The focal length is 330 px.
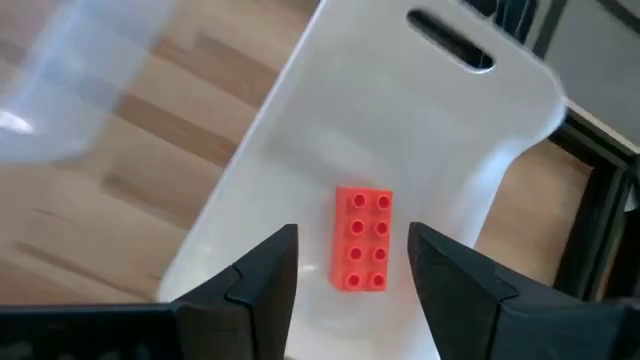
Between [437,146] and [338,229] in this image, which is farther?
[437,146]

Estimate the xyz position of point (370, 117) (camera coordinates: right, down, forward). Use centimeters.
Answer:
(3.2, -4.5, 22.8)

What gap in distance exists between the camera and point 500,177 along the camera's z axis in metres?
0.19

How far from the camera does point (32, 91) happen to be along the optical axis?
0.18 m

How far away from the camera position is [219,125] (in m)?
0.21

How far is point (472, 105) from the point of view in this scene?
21.7 centimetres

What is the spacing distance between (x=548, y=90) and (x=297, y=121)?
147mm

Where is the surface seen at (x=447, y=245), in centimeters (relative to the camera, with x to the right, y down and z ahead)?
(3.2, 1.7, 8.5)

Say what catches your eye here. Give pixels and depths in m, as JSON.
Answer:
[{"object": "red block", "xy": [362, 240], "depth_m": 0.199}]

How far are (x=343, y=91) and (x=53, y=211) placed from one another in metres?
0.19

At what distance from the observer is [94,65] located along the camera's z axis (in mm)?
191

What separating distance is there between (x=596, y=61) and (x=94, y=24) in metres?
0.38

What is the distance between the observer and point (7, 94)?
0.589ft

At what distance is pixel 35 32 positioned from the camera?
0.18 meters

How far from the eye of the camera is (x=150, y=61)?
0.20 metres

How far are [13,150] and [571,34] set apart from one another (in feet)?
1.34

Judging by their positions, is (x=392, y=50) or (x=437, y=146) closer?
(x=392, y=50)

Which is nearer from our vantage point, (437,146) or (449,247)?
(449,247)
